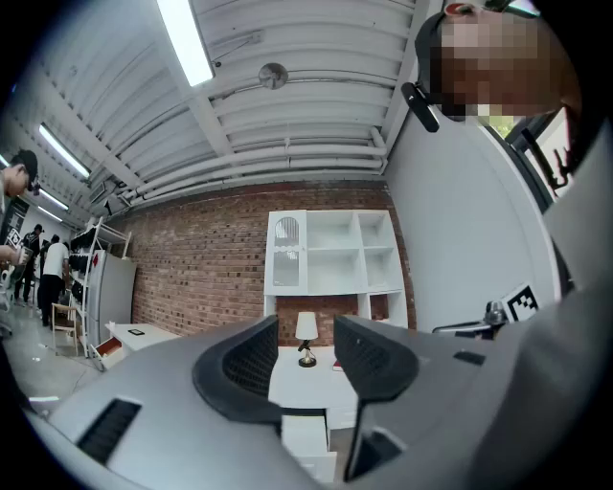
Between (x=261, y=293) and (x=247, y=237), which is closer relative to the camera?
(x=261, y=293)

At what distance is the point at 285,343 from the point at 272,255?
2.557 ft

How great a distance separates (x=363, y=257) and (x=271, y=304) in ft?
2.574

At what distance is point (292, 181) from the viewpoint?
167.4 centimetres

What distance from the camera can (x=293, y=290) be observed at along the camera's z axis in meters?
0.937

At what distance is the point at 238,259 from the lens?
1.367 meters

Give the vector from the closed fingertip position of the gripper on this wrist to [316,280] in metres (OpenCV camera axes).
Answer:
(0.089, 0.260, 1.099)

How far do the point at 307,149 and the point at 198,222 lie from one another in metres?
1.512

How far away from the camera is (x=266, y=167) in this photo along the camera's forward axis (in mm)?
1400

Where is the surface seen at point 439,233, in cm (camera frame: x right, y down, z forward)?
(109.8, -9.2, 93.6)

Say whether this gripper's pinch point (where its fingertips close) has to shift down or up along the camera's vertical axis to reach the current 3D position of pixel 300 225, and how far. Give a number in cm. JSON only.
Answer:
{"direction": "up", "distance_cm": 19.8}

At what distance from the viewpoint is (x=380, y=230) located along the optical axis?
4.012 feet

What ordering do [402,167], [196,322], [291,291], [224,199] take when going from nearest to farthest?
[291,291]
[196,322]
[402,167]
[224,199]

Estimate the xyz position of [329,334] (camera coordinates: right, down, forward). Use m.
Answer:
(0.203, 0.772, 1.110)

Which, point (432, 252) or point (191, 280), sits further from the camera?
point (191, 280)

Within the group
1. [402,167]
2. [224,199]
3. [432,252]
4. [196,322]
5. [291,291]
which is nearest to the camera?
[291,291]

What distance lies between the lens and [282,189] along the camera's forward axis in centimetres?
163.4

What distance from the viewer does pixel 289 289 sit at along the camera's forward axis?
941 millimetres

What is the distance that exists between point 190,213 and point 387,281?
237.1 centimetres

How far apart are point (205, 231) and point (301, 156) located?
1.385m

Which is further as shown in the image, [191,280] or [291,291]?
[191,280]

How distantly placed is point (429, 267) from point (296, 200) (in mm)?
1483

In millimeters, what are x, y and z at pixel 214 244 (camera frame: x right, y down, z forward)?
(-996, 3, 1433)

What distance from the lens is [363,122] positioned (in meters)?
1.271

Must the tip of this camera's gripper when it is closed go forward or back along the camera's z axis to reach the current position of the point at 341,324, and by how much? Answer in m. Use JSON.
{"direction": "back", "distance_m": 0.020}

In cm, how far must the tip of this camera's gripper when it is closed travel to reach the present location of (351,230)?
121.3

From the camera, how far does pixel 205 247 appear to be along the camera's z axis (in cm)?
142.7
